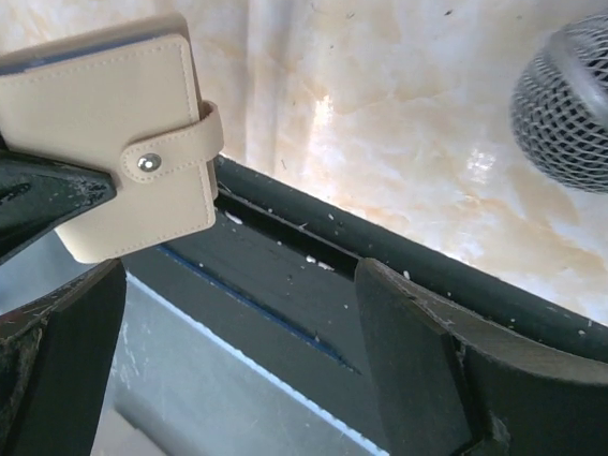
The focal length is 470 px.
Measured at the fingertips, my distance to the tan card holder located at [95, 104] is 3 in.
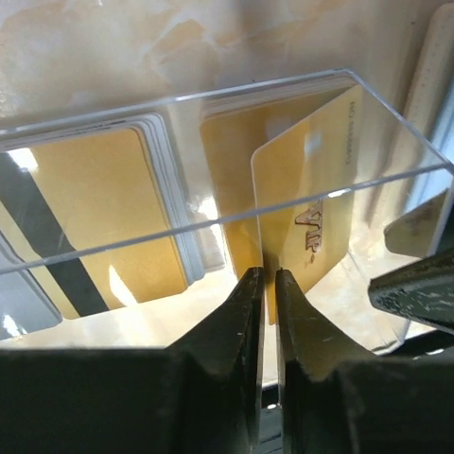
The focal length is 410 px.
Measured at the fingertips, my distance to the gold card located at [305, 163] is 2 in.
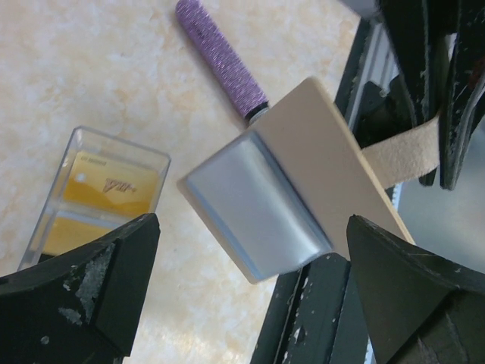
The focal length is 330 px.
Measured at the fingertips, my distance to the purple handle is 13 in.
